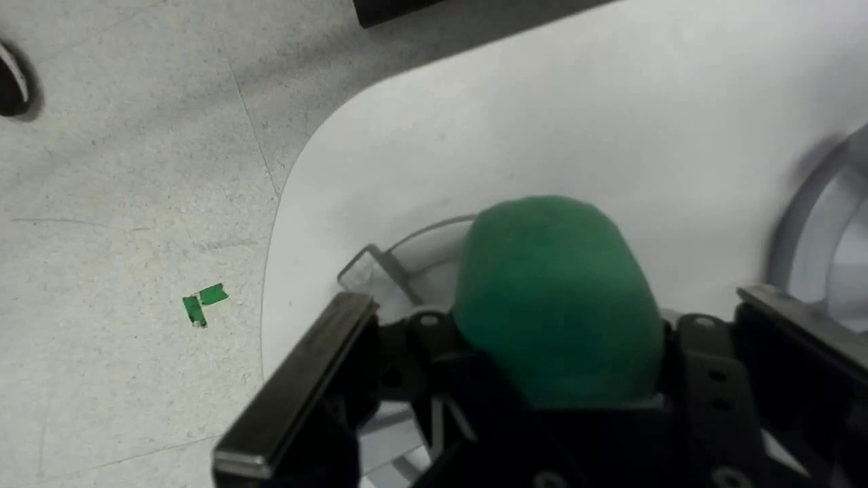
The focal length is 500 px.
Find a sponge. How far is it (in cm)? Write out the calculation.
Pixel: (556, 310)
Edges: (455, 302), (654, 302)
Size in the image = 654 − 455 = 199 px
Real size ≈ 5.2 cm
Depth = focal length × real size ÷ size in the image = 500 × 5.2 ÷ 199 = 13.1 cm
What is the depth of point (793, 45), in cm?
17.0
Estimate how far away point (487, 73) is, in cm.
19.2
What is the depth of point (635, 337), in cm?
12.1
